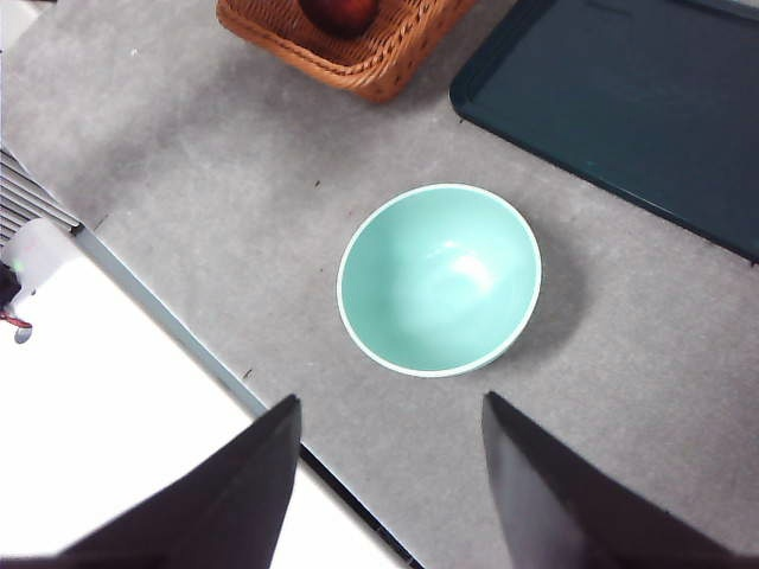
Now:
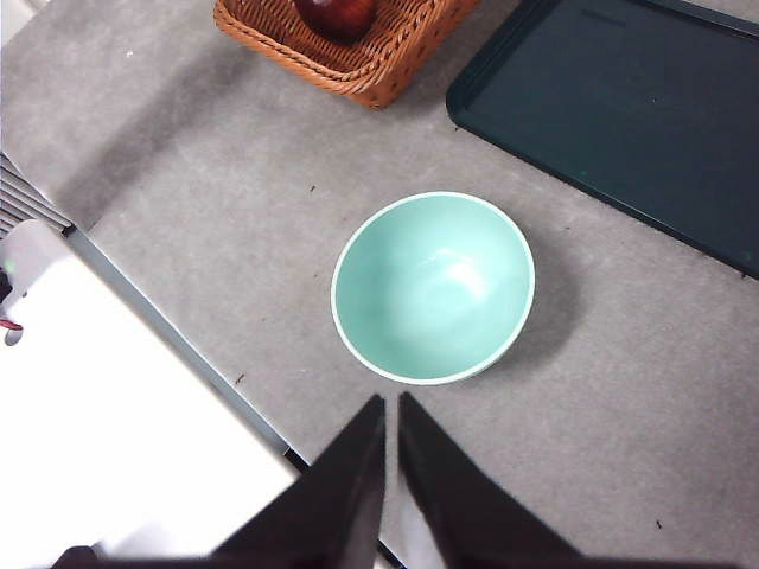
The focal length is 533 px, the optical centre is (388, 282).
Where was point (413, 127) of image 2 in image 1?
[417, 120]
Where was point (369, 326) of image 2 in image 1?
[375, 320]
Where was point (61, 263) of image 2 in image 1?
[70, 263]
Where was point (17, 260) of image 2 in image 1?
[25, 259]
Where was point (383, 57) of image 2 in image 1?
[386, 50]
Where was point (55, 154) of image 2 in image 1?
[61, 153]
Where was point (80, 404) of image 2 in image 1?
[90, 401]
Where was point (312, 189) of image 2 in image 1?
[317, 183]
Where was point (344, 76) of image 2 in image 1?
[348, 70]
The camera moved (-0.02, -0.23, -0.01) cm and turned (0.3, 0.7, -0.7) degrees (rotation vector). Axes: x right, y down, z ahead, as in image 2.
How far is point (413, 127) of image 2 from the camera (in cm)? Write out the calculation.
Match in image 1: (417, 120)
Lens distortion: small
With the camera's turn undone = (417, 120) rotated by (-0.3, -0.7, 0.7) degrees = (412, 123)
Parallax in y = 123 - 127 = -4 px, too small to triangulate
Estimated depth ≈ 42.4 cm
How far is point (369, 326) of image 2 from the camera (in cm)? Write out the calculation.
Match in image 1: (375, 320)
Lens distortion: small
With the camera's turn undone = (375, 320) rotated by (-0.3, -0.7, 0.7) degrees = (368, 323)
Parallax in y = 323 - 326 = -3 px, too small to triangulate
Estimated depth ≈ 34.7 cm
